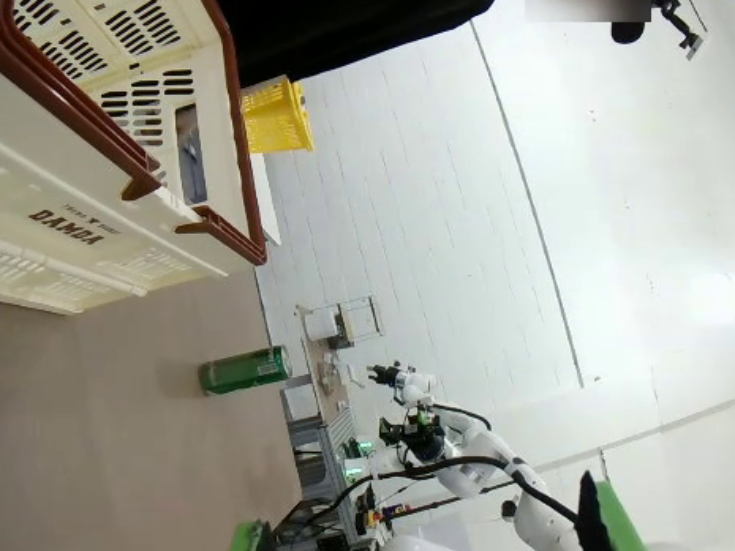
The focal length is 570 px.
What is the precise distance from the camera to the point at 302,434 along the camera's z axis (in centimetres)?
263.5

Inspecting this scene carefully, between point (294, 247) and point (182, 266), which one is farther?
point (294, 247)

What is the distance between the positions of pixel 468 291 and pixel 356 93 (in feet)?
6.04

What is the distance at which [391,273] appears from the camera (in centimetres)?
433.5

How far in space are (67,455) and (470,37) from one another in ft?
15.31

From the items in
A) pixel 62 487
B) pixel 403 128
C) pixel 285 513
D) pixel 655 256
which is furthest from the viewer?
pixel 403 128

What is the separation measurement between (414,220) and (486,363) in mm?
1207

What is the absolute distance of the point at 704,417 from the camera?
3767 millimetres

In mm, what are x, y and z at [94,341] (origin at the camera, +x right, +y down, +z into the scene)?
(-278, 64, 535)

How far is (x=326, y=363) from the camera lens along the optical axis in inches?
116.39

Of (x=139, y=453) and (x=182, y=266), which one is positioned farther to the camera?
(x=139, y=453)

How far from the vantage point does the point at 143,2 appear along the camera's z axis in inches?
17.69

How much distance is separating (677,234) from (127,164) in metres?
4.48

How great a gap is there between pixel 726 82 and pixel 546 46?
159.8cm

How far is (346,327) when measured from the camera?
2.99 m

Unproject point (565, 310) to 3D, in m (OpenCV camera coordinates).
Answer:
(1.456, 0.249, 4.064)

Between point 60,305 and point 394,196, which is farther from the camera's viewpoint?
point 394,196

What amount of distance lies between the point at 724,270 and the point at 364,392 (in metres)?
2.95

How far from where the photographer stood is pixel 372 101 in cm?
450.8

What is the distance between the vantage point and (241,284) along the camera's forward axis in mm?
1173

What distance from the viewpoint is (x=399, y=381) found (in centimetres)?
282.8

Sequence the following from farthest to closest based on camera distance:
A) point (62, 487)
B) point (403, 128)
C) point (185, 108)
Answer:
point (403, 128) → point (185, 108) → point (62, 487)

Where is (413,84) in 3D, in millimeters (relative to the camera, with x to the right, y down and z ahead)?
(353, -1548, 4465)
